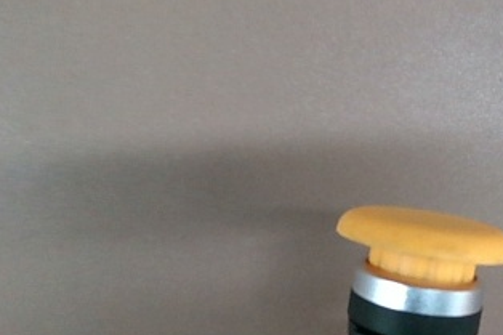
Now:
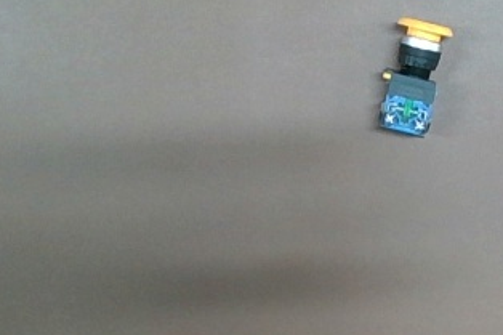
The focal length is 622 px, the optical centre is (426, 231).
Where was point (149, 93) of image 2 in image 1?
out of view
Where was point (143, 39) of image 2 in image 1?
out of view
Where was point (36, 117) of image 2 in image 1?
out of view
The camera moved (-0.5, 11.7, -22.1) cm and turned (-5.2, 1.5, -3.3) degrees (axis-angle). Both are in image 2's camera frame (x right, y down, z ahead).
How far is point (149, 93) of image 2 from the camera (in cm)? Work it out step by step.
Same point in image 1: out of view, so can't triangulate
Estimated depth ≈ 44.5 cm
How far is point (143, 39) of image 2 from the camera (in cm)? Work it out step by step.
Same point in image 1: out of view, so can't triangulate
Estimated depth ≈ 43.6 cm
